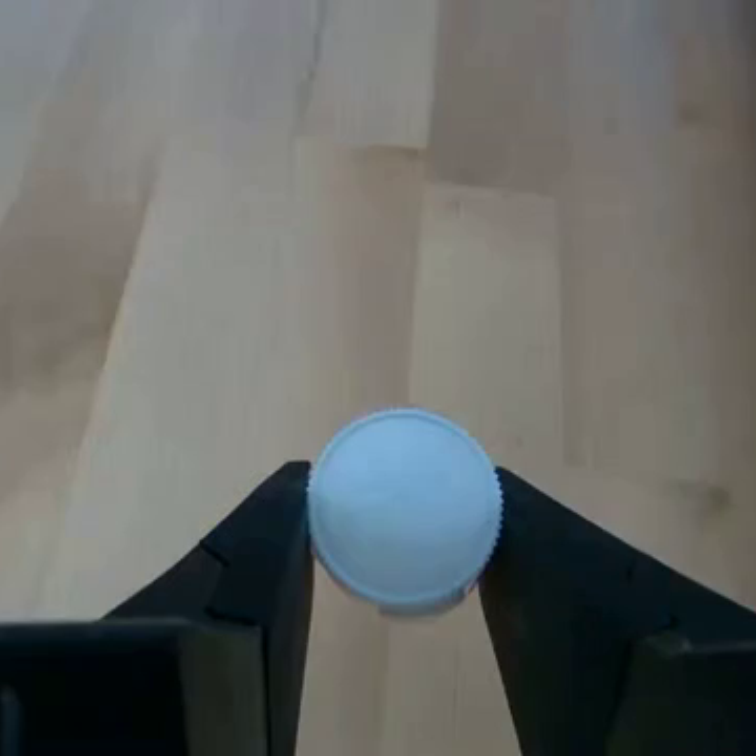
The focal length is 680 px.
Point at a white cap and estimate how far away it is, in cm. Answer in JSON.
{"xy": [406, 492], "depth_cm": 9.5}
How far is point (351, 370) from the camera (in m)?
0.209
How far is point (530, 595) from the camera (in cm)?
8.3
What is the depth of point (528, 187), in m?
0.240
